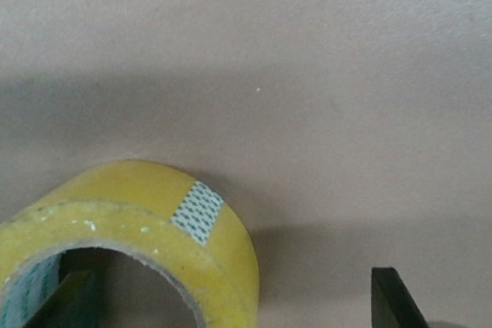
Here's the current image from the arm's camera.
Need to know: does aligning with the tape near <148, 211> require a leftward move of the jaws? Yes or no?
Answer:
yes
